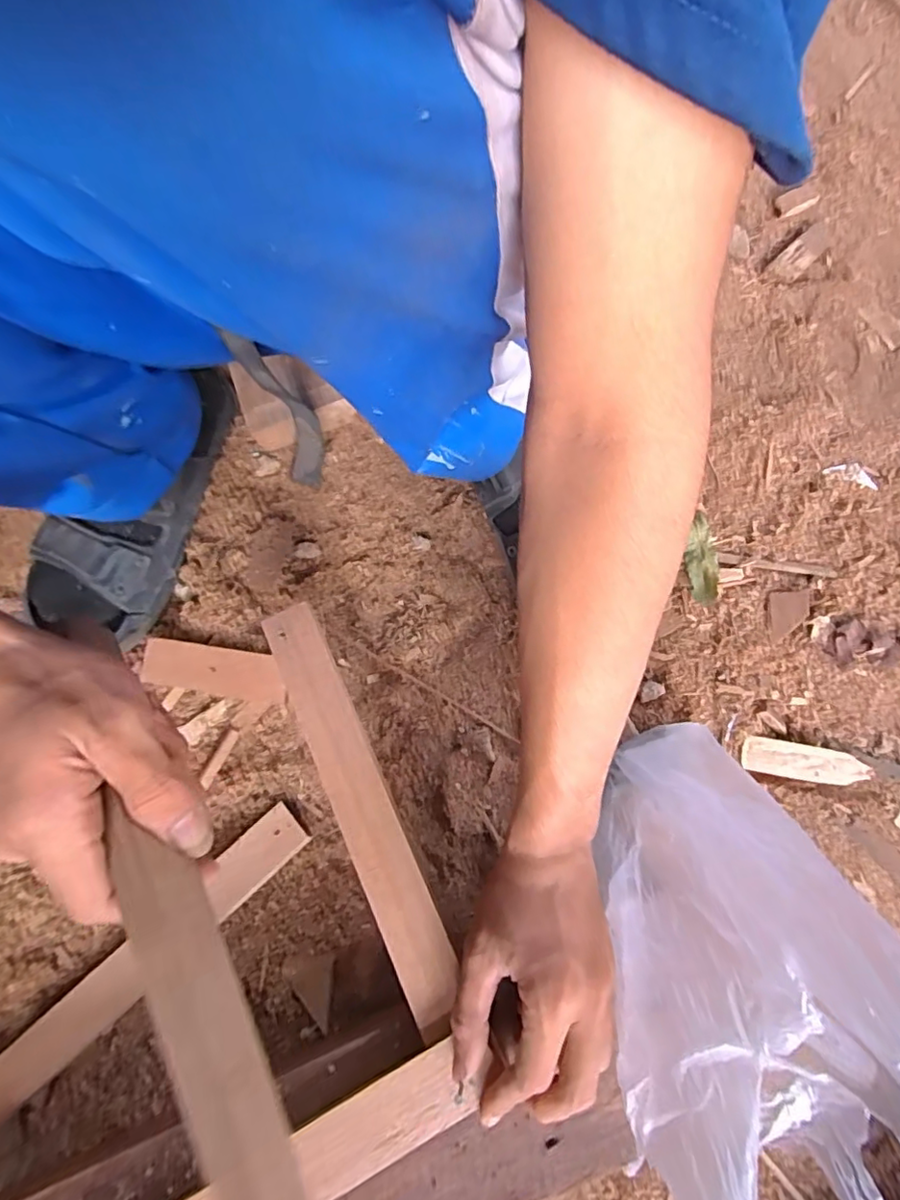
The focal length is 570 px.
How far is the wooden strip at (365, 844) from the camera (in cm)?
37.9
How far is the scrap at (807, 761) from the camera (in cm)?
42.7
